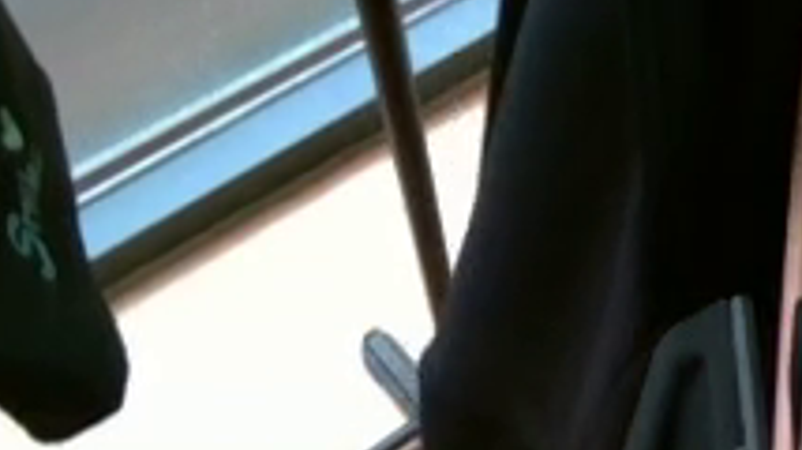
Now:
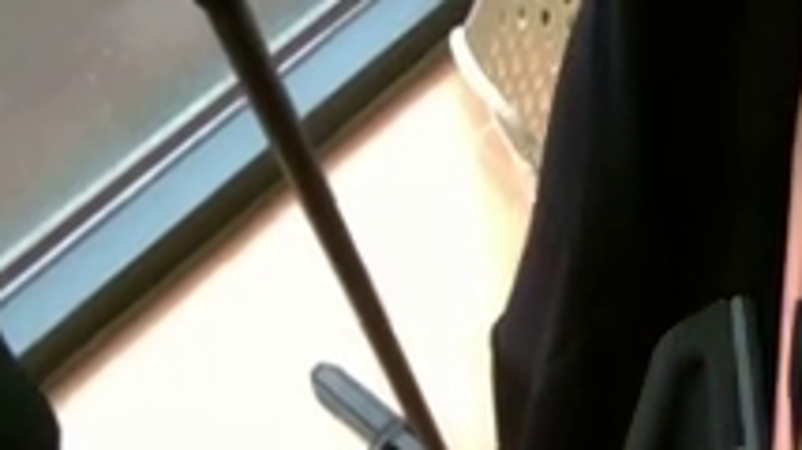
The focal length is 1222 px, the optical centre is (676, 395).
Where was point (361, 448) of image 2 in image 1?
[399, 420]
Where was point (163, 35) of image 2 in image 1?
out of view
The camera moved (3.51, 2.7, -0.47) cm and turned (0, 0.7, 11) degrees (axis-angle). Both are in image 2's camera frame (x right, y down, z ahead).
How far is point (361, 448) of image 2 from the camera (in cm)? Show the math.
In image 1: (399, 420)
Lens distortion: small
With the camera's turn undone = (399, 420) rotated by (0, -0.7, -11) degrees = (393, 474)
Parallax in x = 393 − 361 = 32 px
Pixels from centre = 393 − 676 = -283 px
Depth = (focal length × move right − pixels from centre × move ahead) ÷ parallax = (1222 × 3.51 − (-283) × (-0.47)) ÷ 32 = (4289.22 − 133.01) ÷ 32 = 4156.21 ÷ 32 = 129.9 cm
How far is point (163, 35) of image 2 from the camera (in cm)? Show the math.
In image 1: out of view, so can't triangulate
Estimated depth ≈ 137.5 cm
